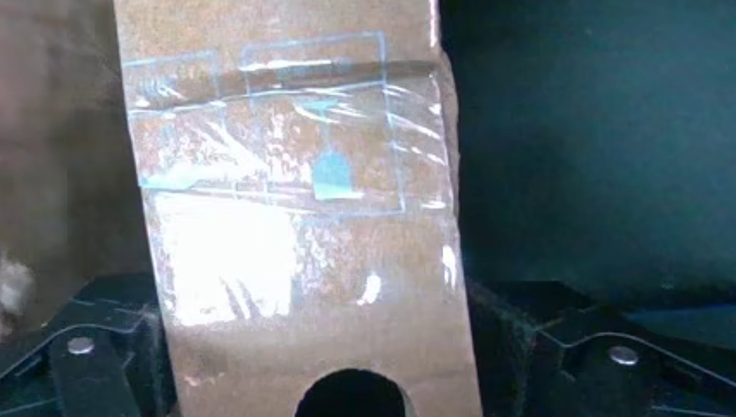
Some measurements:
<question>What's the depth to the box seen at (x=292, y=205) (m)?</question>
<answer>0.128 metres</answer>
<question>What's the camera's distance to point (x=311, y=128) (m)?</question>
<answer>0.127 metres</answer>
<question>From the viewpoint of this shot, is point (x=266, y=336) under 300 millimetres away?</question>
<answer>yes</answer>
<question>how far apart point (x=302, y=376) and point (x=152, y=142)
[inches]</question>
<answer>1.9 inches</answer>
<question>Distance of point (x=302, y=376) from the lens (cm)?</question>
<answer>13.0 centimetres</answer>
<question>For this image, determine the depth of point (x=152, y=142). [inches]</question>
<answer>5.0 inches</answer>
